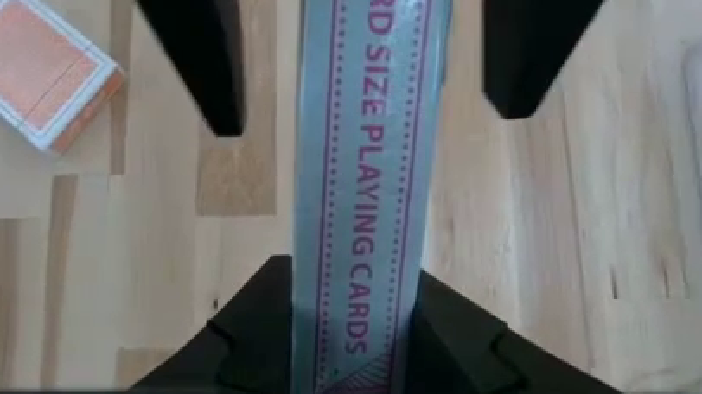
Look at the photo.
Taking depth into account, what's the distance between the spot at 154,280 and the spot at 485,220?
(1) 44 millimeters
(2) 72 millimeters
(3) 188 millimeters
(4) 116 millimeters

(3)

Length of the straight line joining the spot at 210,104 and the spot at 377,76, in millimetres?

22 millimeters

Depth to the spot at 650,379, please.
(1) 310 millimeters
(2) 154 millimeters

(1)

Nearer to camera: the spot at 485,220, or the spot at 377,76?
(1) the spot at 485,220
(2) the spot at 377,76

(2)

Estimate depth: the spot at 154,280.
(1) 310 millimeters
(2) 138 millimeters
(3) 207 millimeters
(4) 93 millimeters

(1)

Which of the spot at 210,104 or the spot at 616,194 is the shorter distance from the camera?
(1) the spot at 616,194
(2) the spot at 210,104

(2)

Let me know the depth of the spot at 239,265.
(1) 313 millimeters
(2) 147 millimeters
(3) 664 millimeters
(4) 69 millimeters

(1)

